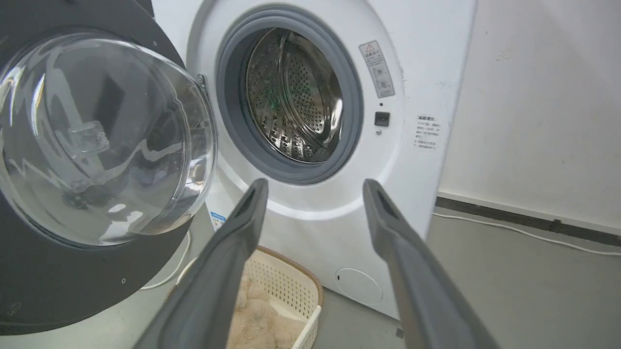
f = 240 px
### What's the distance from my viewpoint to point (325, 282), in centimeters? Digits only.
59.8

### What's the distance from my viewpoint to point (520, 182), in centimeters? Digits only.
74.0

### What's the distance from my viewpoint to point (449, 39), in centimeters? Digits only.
27.2

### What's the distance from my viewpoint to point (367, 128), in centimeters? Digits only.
38.9

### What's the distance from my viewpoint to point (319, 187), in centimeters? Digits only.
49.4

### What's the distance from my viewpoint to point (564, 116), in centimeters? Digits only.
62.3

